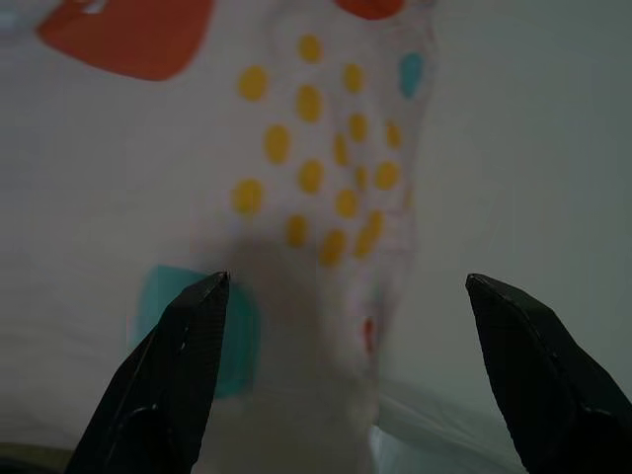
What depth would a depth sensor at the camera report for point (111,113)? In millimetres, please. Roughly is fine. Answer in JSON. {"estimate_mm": 151}
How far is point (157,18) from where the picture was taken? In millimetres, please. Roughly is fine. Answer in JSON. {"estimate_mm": 161}
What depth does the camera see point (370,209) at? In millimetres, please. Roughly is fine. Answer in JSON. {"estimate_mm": 204}
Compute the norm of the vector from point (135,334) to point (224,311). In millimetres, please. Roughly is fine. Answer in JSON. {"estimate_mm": 53}
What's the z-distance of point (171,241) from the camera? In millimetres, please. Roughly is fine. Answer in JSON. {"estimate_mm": 149}
